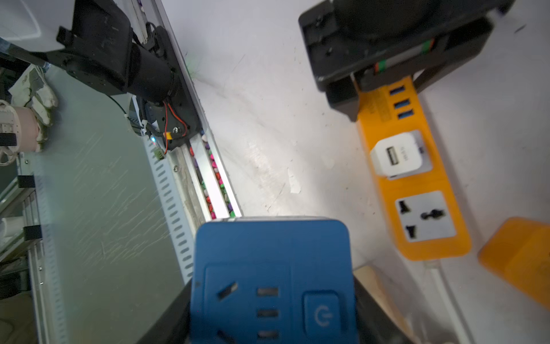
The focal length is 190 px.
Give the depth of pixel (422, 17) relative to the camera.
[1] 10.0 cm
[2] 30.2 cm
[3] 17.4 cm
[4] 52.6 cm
[1] 10.0 cm
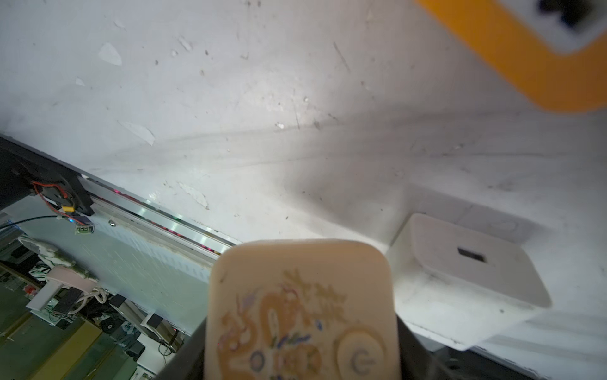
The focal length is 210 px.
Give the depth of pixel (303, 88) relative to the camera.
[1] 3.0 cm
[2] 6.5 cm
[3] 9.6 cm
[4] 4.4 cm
[3] 9.6 cm
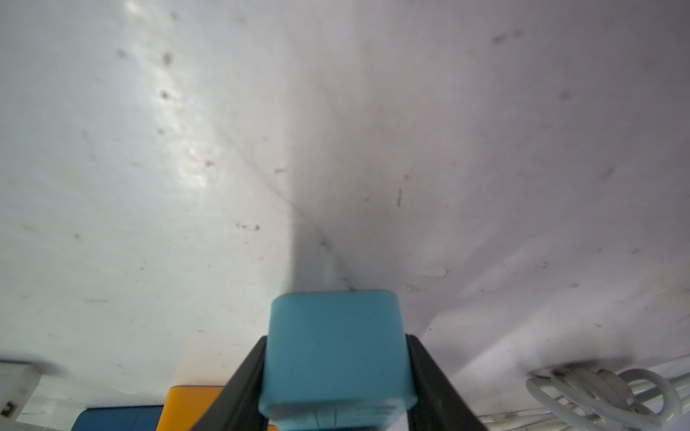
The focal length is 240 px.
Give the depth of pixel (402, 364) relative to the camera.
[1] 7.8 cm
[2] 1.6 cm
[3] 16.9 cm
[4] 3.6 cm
[1] 7.8 cm
